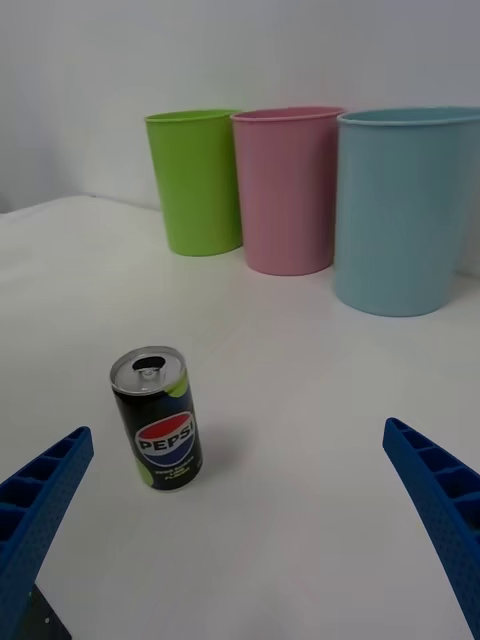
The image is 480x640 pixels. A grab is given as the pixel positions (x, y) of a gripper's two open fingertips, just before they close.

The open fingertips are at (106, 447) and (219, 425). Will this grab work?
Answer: No

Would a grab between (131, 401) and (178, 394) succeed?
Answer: No

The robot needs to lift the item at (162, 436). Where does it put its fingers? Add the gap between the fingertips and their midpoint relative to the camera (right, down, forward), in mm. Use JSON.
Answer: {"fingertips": [[103, 414], [204, 387]], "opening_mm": 74, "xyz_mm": [-58, 56, 286]}

